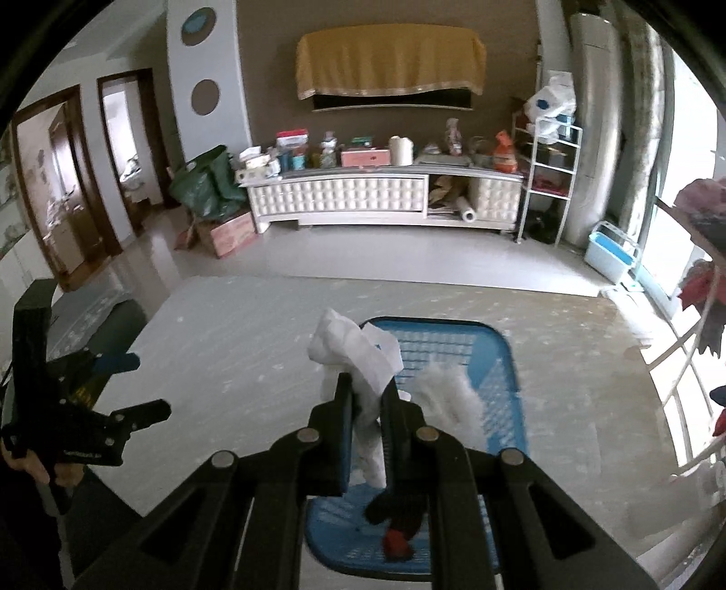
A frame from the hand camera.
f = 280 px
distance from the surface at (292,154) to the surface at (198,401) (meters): 1.53
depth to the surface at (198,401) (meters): 0.37
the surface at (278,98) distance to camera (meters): 1.43
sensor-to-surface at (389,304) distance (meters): 0.52
